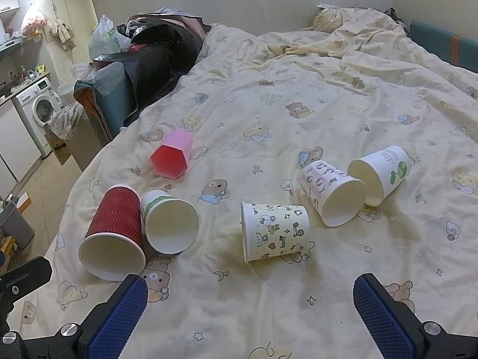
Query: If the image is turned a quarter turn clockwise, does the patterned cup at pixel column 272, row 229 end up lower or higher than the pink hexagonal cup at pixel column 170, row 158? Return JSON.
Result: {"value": "lower"}
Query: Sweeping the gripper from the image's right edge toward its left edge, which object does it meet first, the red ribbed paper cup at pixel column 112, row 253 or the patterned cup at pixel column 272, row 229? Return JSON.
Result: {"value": "the patterned cup"}
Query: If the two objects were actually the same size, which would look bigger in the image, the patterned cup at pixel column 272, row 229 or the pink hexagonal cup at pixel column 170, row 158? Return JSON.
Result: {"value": "the patterned cup"}
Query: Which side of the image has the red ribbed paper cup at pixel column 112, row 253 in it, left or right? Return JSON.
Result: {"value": "left"}
